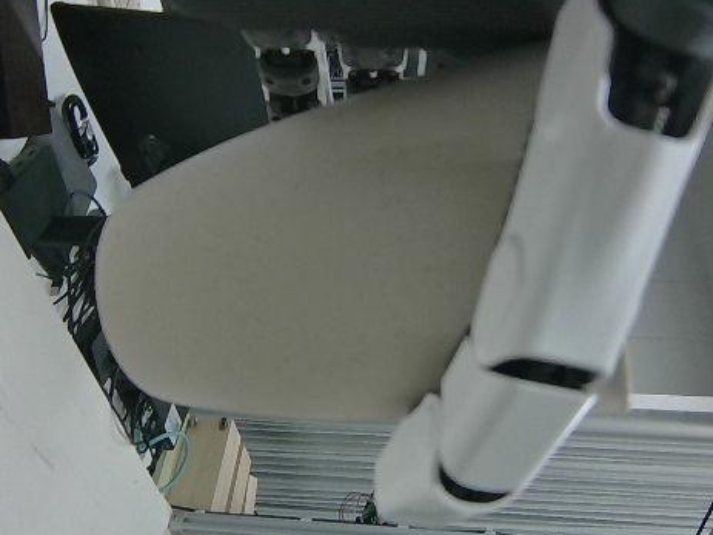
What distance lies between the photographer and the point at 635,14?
2.68 inches

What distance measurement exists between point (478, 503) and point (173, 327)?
2.31 inches

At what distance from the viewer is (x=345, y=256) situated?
0.111m

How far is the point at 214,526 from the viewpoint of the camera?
4.272ft

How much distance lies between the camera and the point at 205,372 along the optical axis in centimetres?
12.6

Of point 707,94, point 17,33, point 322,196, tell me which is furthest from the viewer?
point 17,33

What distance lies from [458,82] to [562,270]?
40mm

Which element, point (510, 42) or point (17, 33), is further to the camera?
point (17, 33)

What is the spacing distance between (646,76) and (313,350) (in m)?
0.067

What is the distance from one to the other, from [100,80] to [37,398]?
39.1 centimetres

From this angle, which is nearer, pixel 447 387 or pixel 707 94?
pixel 707 94

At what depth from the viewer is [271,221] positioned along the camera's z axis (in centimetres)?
11.5

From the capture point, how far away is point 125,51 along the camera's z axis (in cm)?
81.9

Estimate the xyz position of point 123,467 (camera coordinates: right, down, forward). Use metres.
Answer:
(-0.349, 0.300, 1.097)

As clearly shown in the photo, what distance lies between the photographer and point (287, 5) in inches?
3.54

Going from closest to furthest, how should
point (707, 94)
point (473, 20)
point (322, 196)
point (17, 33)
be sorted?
point (707, 94)
point (473, 20)
point (322, 196)
point (17, 33)

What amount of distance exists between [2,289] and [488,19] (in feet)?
2.612

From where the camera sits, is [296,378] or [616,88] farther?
[296,378]

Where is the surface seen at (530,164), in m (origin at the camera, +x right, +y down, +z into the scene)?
(0.020, -0.012, 0.082)

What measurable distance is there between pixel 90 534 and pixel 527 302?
3.484 feet

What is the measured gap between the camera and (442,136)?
0.343 ft

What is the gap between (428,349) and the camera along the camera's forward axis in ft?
0.363

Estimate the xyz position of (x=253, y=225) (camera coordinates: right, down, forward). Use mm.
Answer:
(-17, -7, 116)
